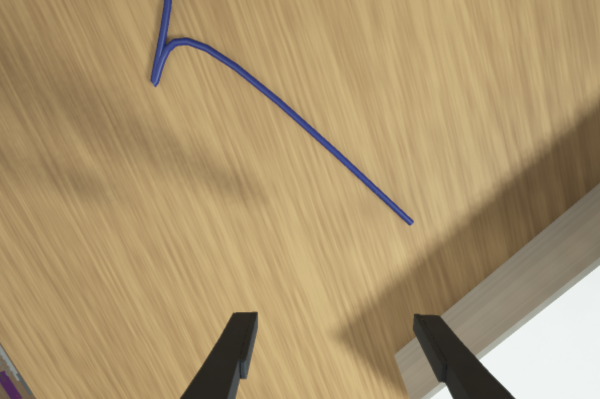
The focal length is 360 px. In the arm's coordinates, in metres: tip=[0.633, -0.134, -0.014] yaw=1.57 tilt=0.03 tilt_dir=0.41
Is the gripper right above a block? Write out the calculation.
Block: at (541, 320)
Spot straight below the gripper: (324, 250)
Error right in the picture ~ 0.082 m
Error up in the picture ~ -0.014 m
Picture right, in the arm's axes = (cos(yaw), sin(yaw)) = (cos(1.57), sin(1.57)) = (0.001, 1.000)
Picture up, in the arm's axes = (-sin(yaw), cos(yaw)) = (-1.000, 0.001)
Move = error right * picture right + error up * picture up = 0.082 * (0.001, 1.000) + (-0.014) * (-1.000, 0.001) = (0.014, 0.082) m
Goal = tip + move = (0.633, -0.134) + (0.014, 0.082) = (0.647, -0.052) m
Length of the move = sqrt(0.014**2 + 0.082**2) = 0.083 m
Lined up (within 0.02 m)? 0.083 >= 0.02, so no
